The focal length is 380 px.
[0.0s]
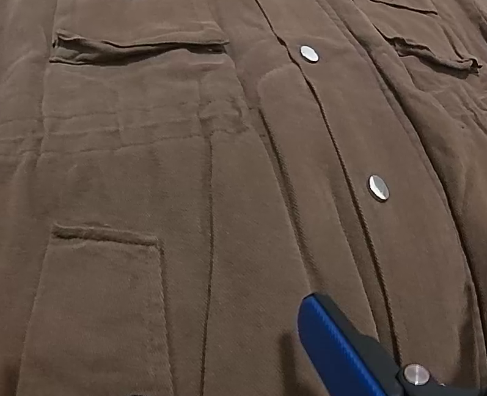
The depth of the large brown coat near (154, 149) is 7 inches.
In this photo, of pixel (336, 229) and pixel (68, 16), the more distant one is pixel (68, 16).
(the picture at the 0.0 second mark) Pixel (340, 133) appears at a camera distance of 7 inches.
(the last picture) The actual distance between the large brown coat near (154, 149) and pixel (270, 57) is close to 4 inches.
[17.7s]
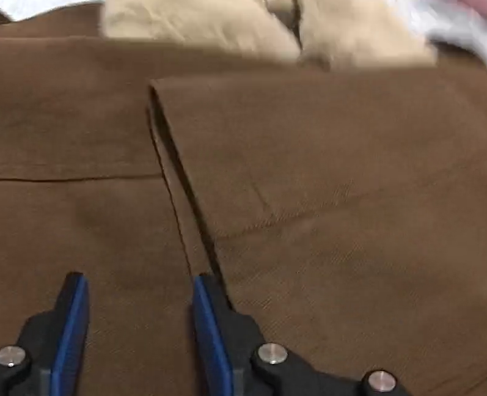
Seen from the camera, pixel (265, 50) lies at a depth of 8 inches.
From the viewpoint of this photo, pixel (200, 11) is 8 inches away.
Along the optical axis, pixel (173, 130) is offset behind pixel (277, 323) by 1 inch.
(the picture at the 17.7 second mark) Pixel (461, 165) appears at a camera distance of 7 inches.
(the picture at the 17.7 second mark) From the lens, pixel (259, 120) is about 6 inches away.
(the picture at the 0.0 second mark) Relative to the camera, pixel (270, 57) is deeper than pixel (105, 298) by 3 inches.
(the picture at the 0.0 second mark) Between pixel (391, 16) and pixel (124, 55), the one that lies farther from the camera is pixel (391, 16).
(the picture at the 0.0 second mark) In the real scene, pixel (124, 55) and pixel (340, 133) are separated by 5 inches, point to point.
